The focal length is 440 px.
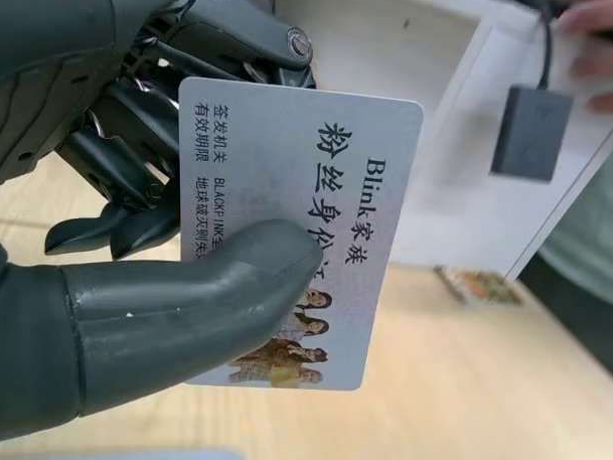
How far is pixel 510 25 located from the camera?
0.36 m

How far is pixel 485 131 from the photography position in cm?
40.5

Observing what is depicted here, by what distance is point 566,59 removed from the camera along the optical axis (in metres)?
0.38

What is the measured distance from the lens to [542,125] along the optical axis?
0.35 m

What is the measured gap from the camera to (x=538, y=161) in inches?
14.13

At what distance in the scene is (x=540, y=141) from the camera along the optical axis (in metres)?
0.35
